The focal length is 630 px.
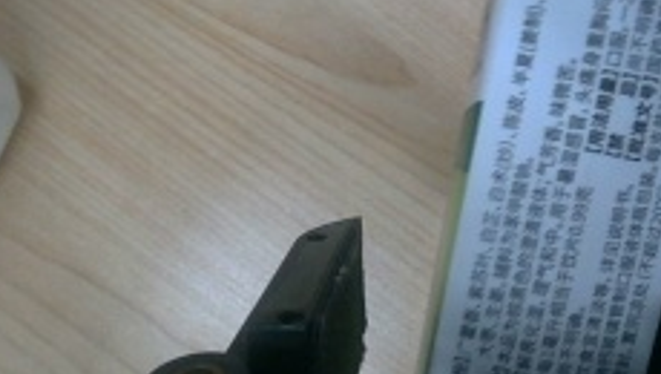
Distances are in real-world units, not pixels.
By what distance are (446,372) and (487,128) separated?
0.029m

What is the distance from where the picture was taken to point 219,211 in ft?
0.583

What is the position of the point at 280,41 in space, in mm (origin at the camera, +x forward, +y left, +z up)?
(172, 12, 38)

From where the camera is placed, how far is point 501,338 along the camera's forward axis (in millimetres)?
70

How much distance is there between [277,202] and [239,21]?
0.048 m

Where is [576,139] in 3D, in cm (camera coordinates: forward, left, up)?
(6.7, -2.7, 0.5)

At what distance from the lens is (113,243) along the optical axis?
0.184m

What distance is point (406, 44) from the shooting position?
166 mm

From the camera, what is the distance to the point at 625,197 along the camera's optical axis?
2.62 inches

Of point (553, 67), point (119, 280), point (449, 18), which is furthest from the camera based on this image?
point (119, 280)

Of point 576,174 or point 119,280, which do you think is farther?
point 119,280

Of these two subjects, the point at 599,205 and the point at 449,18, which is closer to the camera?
the point at 599,205

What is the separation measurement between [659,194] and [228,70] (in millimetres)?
130

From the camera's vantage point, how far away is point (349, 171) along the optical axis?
17.0cm

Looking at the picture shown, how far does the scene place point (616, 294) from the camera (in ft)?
0.222

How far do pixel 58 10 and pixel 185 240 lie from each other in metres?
0.069

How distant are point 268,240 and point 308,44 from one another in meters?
0.053

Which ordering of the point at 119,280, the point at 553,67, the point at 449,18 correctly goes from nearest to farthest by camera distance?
the point at 553,67 → the point at 449,18 → the point at 119,280

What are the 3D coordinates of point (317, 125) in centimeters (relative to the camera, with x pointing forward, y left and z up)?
(17.1, 0.3, 1.6)

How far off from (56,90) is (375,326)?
107 mm

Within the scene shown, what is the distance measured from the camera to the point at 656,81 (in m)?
0.064

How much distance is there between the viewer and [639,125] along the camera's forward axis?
65 mm
